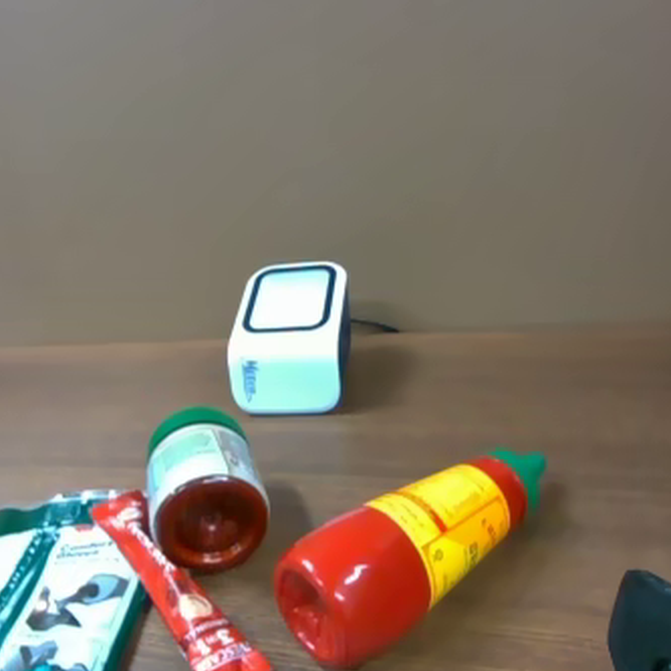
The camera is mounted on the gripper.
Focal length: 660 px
The span of the bottle seen at 367,573 from edge to edge is 49 millimeters.
